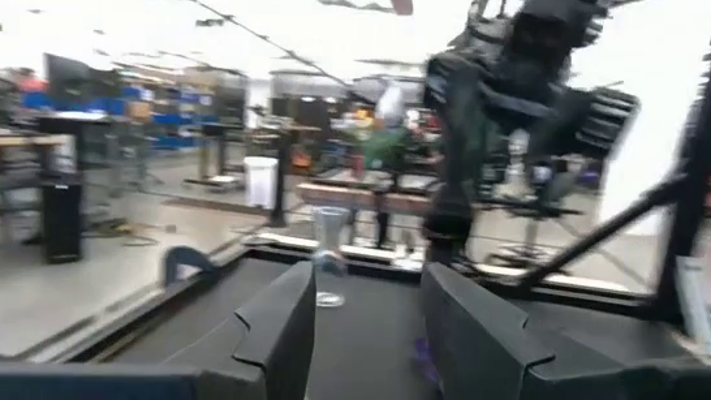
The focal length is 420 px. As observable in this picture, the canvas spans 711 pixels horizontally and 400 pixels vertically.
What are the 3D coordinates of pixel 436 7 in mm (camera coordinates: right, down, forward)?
(825, -1973, 4407)

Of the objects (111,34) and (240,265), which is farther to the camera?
(111,34)

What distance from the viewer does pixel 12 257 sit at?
294.0 cm

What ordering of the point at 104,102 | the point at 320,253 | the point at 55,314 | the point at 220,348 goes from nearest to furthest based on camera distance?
the point at 220,348, the point at 320,253, the point at 55,314, the point at 104,102

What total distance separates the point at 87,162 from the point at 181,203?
1.059 metres

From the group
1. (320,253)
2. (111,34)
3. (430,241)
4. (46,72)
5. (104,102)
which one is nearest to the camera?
(320,253)

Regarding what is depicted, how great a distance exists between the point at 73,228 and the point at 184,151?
7.485ft

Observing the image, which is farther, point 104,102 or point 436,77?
point 104,102

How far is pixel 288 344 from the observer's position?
72 mm

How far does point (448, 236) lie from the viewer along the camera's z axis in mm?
725

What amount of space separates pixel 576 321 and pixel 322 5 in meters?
4.604

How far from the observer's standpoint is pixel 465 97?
0.363m

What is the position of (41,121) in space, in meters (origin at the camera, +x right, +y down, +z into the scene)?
(-2.781, -0.692, 3.581)

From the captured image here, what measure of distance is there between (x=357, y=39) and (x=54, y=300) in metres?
3.684

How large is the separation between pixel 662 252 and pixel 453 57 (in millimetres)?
551

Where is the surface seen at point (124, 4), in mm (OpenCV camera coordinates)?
(-2634, -2223, 4697)

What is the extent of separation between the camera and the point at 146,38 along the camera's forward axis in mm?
4801

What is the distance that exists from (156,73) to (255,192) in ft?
6.620

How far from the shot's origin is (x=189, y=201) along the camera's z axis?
481.6 centimetres

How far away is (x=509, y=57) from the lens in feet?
1.247

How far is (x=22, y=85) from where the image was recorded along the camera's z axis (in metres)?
3.634

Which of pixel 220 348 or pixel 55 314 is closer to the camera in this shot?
pixel 220 348

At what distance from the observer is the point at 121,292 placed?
8.399ft
